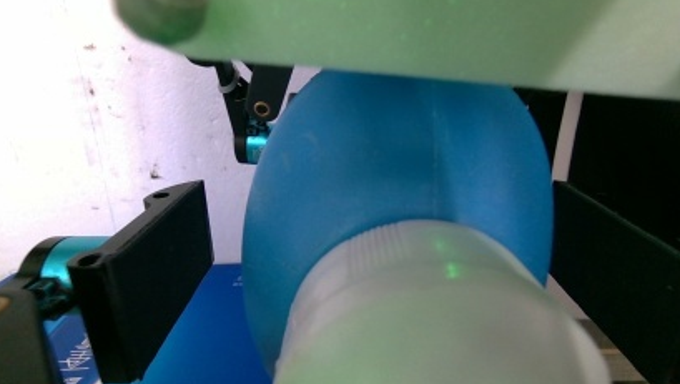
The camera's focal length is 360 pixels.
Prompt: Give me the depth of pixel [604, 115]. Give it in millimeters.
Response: 333 mm

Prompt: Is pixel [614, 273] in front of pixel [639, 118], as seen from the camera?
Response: yes

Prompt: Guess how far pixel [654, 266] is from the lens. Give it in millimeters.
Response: 67 mm

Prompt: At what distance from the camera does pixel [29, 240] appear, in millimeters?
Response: 300 mm

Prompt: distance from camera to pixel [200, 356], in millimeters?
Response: 211 mm

